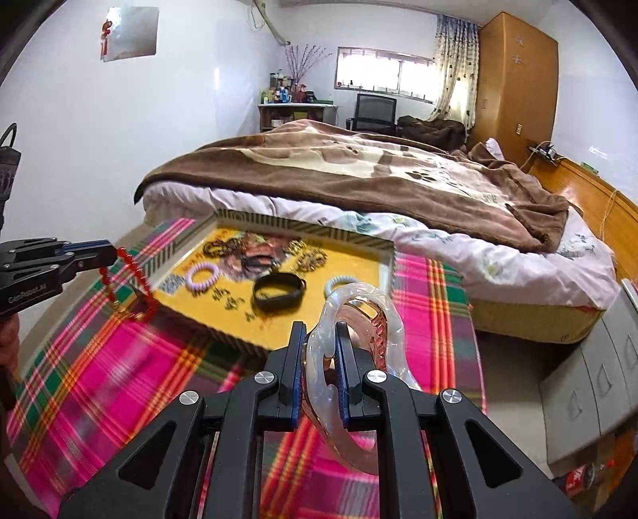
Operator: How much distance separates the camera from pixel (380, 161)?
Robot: ~42 inches.
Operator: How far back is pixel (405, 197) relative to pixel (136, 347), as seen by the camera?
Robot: ~20 inches.
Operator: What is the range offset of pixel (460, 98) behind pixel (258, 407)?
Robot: ~65 inches.
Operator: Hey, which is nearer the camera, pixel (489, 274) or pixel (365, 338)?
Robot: Pixel (365, 338).
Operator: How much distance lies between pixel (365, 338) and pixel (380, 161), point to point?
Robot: ~44 inches.
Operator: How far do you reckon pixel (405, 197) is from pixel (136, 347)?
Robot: ~31 inches.
